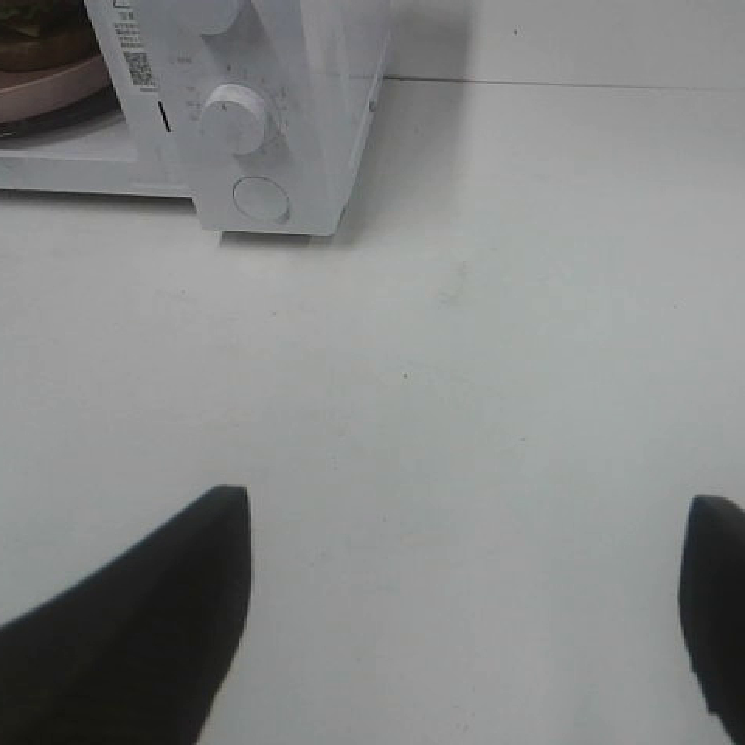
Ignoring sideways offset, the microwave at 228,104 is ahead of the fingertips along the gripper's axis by three hundred sixty-three millimetres.
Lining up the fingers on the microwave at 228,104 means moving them one hundred thirty-two millimetres left and forty-one millimetres up.
